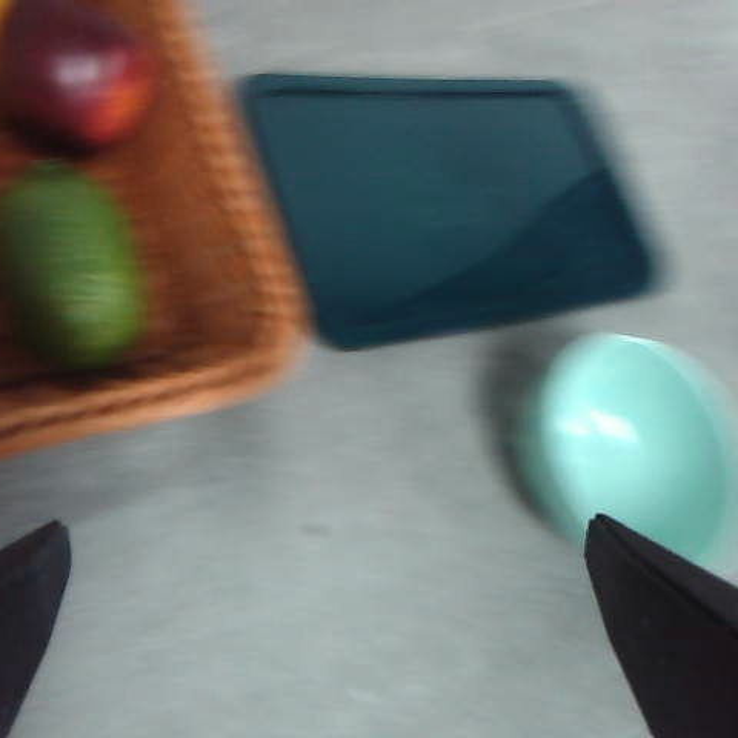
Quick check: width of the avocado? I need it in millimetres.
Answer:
About 50mm across.
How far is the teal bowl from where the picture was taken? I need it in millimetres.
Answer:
That's 402mm.
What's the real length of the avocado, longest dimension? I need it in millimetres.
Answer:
That's around 84mm.
